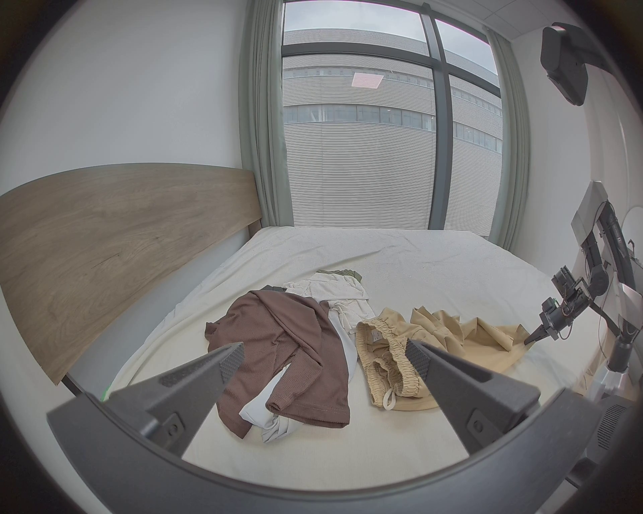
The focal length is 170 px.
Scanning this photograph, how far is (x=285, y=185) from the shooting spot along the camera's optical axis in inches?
50.36

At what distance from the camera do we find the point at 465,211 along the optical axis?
136.5cm

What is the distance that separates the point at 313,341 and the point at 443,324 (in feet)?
0.99

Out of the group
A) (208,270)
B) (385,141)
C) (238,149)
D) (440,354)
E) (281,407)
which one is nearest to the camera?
(440,354)

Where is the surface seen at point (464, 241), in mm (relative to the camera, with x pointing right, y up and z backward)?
(1105, 122, -1103)

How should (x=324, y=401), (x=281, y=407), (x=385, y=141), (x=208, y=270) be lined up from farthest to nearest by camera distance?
1. (x=385, y=141)
2. (x=208, y=270)
3. (x=324, y=401)
4. (x=281, y=407)

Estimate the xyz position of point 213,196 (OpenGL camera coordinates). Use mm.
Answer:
(-539, 305, -757)

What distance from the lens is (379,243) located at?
1025mm

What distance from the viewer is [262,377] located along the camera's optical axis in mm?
277

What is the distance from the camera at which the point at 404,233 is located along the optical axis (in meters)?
1.24

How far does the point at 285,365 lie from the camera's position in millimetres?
311

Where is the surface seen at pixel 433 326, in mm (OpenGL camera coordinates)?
(235, -147, -310)

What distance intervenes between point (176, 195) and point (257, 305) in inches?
20.85

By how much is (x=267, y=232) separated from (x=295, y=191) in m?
0.45

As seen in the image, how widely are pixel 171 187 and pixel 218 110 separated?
2.345 feet

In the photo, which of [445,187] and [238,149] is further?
[445,187]

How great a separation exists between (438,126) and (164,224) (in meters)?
2.04

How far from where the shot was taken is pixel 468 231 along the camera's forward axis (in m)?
1.43

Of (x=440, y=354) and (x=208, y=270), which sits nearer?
(x=440, y=354)

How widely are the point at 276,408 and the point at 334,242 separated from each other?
0.91m

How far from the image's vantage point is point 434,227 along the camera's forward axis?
4.831ft

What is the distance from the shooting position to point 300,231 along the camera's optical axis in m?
1.28

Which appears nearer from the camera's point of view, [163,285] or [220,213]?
[163,285]
